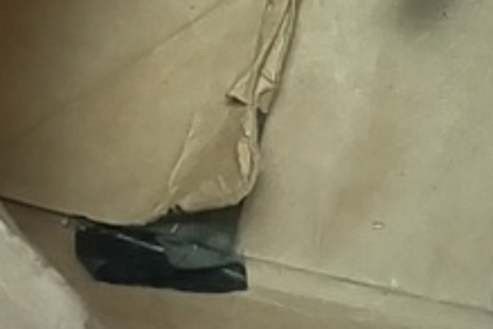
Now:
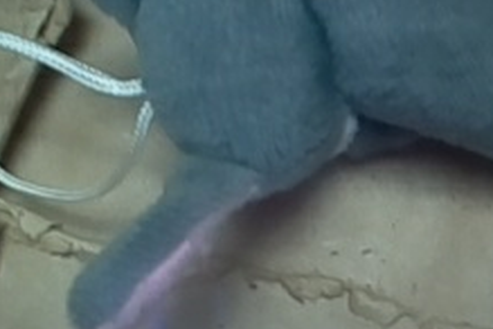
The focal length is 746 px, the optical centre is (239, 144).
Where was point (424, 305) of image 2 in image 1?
out of view
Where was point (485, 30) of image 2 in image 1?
out of view
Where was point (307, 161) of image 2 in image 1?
out of view
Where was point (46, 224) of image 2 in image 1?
out of view
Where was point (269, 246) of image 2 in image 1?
out of view
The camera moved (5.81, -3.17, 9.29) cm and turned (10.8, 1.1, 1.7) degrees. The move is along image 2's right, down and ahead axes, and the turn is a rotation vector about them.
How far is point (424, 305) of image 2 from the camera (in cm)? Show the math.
Match in image 1: out of view, so can't triangulate
Depth ≈ 12.4 cm
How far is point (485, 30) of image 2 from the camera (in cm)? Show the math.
Match in image 1: out of view, so can't triangulate
Depth ≈ 9.5 cm
